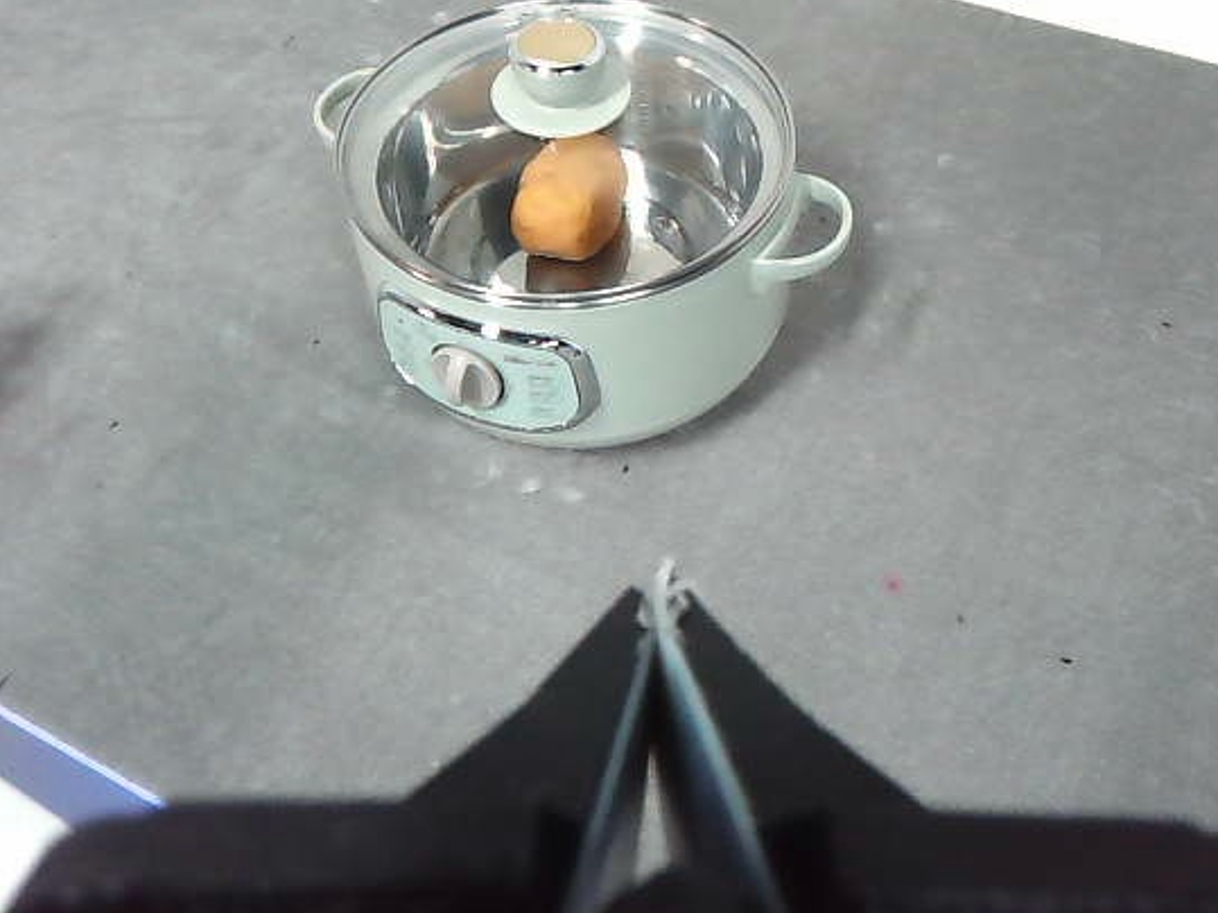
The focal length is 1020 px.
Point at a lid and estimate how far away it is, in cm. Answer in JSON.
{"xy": [697, 100], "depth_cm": 57.8}
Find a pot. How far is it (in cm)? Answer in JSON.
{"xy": [604, 360], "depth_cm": 49.7}
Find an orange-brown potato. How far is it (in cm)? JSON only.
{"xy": [563, 195], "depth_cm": 56.0}
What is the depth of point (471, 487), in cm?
56.5
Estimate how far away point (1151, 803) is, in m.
0.463
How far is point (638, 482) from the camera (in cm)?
56.6
